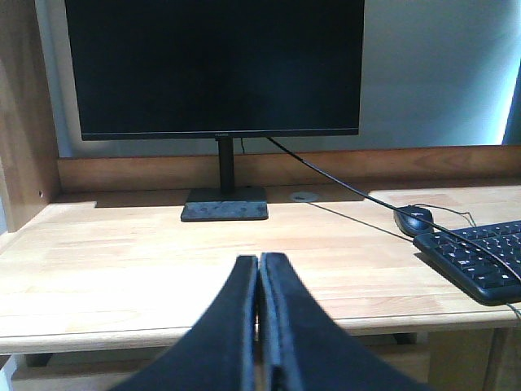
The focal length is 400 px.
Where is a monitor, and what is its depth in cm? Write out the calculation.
Position in the image: (220, 69)
Edges: (78, 110), (359, 110)
Span in pixels = 359 − 78 = 281 px
Actual span ≈ 55.7 cm
Distance = focal length × actual span ÷ span in pixels = 400 × 55.7 ÷ 281 = 79.3 cm
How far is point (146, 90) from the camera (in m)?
0.784
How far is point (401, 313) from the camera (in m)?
0.511
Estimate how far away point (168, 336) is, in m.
0.478
